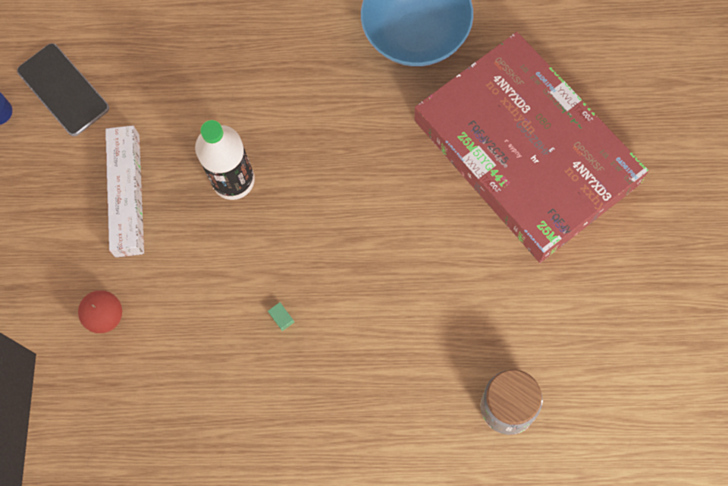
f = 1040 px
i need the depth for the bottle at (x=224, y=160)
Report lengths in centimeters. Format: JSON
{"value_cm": 148}
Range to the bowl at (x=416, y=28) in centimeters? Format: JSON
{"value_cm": 168}
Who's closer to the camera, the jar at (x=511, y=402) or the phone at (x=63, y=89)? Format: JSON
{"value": "jar"}
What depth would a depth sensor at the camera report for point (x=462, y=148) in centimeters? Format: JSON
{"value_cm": 156}
